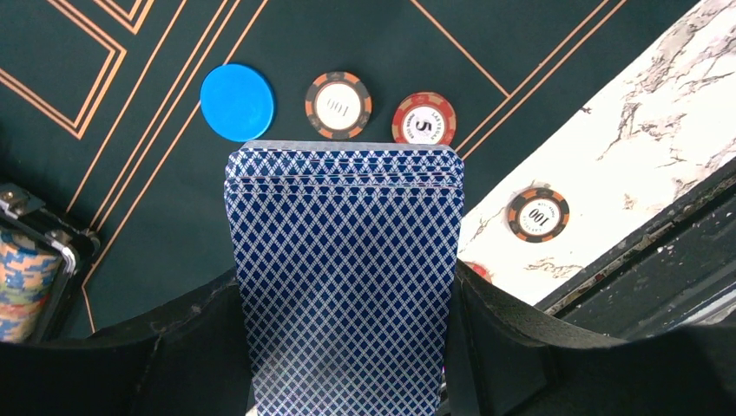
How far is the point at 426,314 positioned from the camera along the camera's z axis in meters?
0.113

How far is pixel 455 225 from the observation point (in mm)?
103

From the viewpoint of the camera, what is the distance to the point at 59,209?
293 mm

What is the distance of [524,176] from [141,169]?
0.909 ft

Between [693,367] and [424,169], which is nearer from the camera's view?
[693,367]

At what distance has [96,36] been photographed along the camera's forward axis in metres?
0.245

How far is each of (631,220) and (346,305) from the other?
243 millimetres

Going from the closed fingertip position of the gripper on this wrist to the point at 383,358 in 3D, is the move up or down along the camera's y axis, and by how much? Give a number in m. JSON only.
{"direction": "down", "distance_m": 0.028}

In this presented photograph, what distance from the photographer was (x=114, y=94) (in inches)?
10.15

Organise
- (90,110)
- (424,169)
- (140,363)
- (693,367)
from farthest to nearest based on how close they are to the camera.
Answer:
(90,110) → (424,169) → (140,363) → (693,367)

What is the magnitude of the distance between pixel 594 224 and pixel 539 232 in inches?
1.65

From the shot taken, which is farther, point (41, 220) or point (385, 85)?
point (41, 220)

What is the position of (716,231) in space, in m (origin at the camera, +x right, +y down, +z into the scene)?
(0.241, 0.014, 0.260)

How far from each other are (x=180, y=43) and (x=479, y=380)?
26.1 cm

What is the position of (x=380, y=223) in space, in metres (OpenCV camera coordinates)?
(0.002, 0.003, 0.102)

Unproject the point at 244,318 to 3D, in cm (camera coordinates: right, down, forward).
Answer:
(-3.8, 3.2, 11.1)

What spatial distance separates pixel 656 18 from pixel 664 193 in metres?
0.112

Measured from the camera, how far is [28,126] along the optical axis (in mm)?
273

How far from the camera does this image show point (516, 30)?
0.222 meters

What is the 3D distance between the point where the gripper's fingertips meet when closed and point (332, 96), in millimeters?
116

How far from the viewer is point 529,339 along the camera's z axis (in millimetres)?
67

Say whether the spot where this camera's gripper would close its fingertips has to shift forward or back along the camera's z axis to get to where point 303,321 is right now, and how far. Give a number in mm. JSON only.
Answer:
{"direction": "back", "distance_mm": 36}

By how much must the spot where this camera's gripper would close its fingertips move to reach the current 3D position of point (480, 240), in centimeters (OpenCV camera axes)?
(8.7, 0.2, 12.7)

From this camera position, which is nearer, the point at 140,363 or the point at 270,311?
the point at 140,363

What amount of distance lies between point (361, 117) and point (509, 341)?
0.178 metres

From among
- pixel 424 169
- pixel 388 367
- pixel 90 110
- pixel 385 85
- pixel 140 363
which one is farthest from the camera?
pixel 90 110

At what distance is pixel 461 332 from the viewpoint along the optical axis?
0.104 meters
